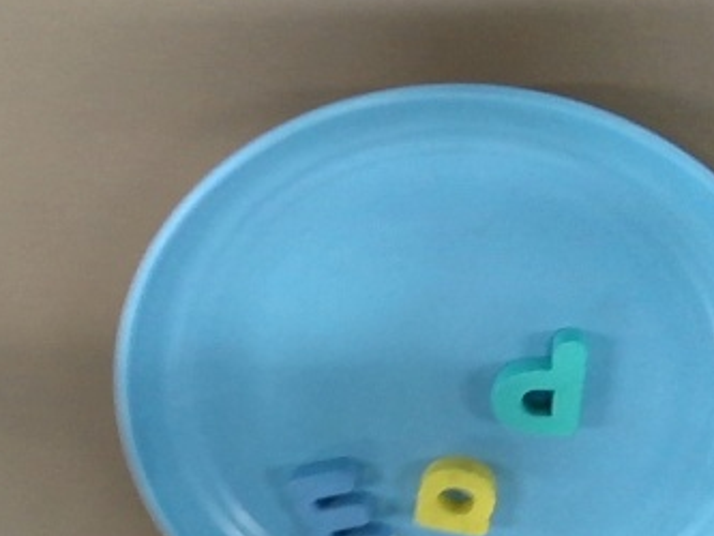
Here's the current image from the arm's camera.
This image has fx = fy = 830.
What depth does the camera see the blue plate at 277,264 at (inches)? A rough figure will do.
Approximately 9 inches

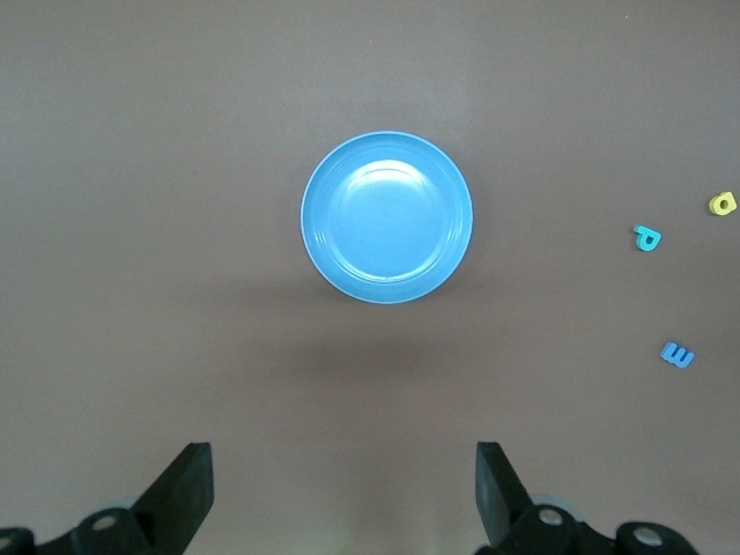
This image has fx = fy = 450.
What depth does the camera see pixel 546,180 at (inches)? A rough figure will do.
Approximately 21 inches

